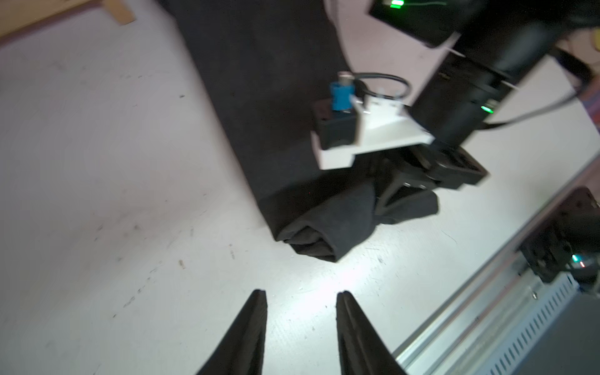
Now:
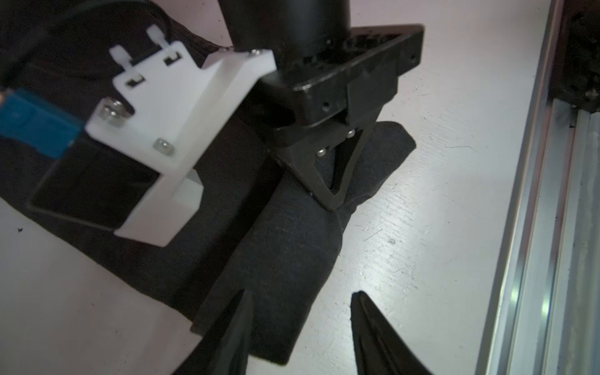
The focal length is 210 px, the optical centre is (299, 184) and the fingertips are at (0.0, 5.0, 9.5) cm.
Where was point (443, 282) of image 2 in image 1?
[394, 304]
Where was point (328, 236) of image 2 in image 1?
[362, 229]
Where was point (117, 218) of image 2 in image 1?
[324, 145]
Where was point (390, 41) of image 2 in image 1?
[474, 170]
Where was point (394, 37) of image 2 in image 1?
[476, 169]
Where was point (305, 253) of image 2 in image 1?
[349, 227]
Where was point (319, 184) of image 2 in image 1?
[386, 197]
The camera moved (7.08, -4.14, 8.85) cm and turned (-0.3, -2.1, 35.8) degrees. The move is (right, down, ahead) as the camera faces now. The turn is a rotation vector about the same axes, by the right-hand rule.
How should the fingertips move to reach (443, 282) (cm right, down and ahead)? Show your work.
Match in image 1: (394, 304)
Lens distortion: small
Corrected for the turn = (394, 304) rotated by (0.3, 2.1, -35.8) degrees = (456, 223)
Disparity in y = 223 - 282 = -59 px
Pixels from centre = 223 - 184 = 39 px
Depth = (focal length × move down - pixels from centre × move ahead) / disparity = (210 × (-4.14) - 39 × 8.85) / (-59) = (-869.4 - 345.15) / (-59) = -1214.55 / (-59) = 20.6 cm
Right of the camera ≈ 14.2 cm
Down from the camera ≈ 8.9 cm
From the fingertips = (right, down, depth) - fingertips = (14.2, 8.9, 20.6) - (0.0, 5.0, 9.5) = (14.2, 3.9, 11.1) cm
Between the fingers? no
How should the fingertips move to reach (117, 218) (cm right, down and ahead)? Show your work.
Match in image 1: (324, 145)
Lens distortion: small
Corrected for the turn = (324, 145) rotated by (0.3, 2.1, -35.8) degrees = (303, 134)
Disparity in x = 303 - 117 = 186 px
Pixels from centre = 303 - 299 = 4 px
Depth = (focal length × move right - pixels from centre × move ahead) / disparity = (210 × 7.08 - 4 × 8.85) / 186 = (1486.8 - 35.4) / 186 = 1451.4 / 186 = 7.8 cm
Right of the camera = (x - centre x) × depth / focal length = (117 - 299) × 7.8 / 210 = -6.8 cm
Down from the camera = (y - centre y) × depth / focal length = (218 - 184) × 7.8 / 210 = 1.3 cm
From the fingertips = (right, down, depth) - fingertips = (-6.8, 1.3, 7.8) - (0.0, 5.0, 9.5) = (-6.8, -3.7, -1.7) cm
Between the fingers? no
